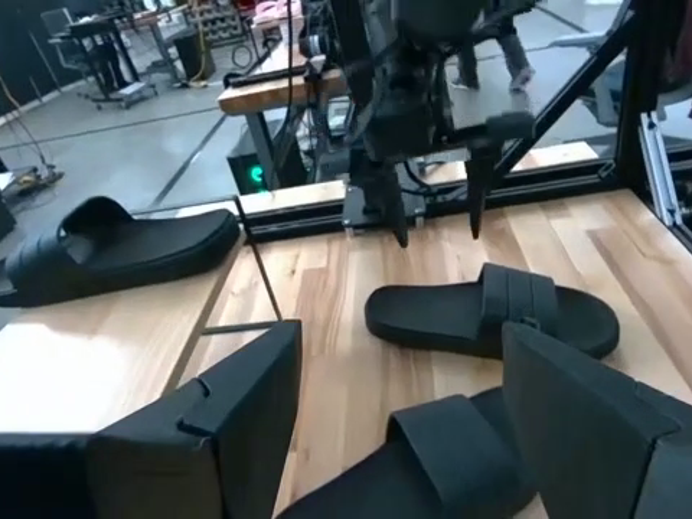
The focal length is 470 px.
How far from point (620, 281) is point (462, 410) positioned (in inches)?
11.70

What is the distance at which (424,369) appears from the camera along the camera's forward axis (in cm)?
49.2

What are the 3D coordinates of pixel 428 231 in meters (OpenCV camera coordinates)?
(0.128, -0.043, 0.715)

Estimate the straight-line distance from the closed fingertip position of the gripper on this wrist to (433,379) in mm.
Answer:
392

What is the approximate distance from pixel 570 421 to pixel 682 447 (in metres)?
0.021

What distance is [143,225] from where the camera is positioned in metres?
0.491

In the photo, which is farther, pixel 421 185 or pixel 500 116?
pixel 421 185

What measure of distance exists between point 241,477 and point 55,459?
3.9 centimetres

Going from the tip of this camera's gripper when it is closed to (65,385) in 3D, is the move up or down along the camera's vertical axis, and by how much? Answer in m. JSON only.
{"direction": "down", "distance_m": 0.076}

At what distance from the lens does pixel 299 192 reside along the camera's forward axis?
0.908m

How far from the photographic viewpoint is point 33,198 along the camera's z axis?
12.358ft

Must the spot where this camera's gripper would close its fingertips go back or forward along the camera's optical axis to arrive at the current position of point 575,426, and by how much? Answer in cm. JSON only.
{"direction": "back", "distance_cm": 3.7}

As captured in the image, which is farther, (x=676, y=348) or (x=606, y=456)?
(x=676, y=348)

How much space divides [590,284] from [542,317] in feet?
0.443

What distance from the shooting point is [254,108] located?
1.802 meters

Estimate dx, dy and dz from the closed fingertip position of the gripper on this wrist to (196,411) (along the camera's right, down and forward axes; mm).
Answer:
(-35, 1, -44)

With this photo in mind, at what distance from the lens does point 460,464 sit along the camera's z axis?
1.093 ft

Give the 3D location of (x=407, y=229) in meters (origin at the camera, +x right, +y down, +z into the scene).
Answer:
(0.097, -0.046, 0.729)

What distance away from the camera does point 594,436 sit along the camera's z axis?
0.067m

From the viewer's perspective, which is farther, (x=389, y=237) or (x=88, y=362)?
(x=389, y=237)

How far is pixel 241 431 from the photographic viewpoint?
68 mm

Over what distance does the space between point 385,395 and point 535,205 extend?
16.13 inches

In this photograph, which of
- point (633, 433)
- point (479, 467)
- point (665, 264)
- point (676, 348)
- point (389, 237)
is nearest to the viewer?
point (633, 433)

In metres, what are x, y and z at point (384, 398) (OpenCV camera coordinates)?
(0.039, 0.142, 0.473)

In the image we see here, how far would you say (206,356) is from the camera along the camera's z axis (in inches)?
23.09

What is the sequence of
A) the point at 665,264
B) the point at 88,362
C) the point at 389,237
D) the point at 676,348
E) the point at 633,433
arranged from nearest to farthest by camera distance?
the point at 633,433 → the point at 88,362 → the point at 676,348 → the point at 665,264 → the point at 389,237

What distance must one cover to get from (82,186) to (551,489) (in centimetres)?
429.3
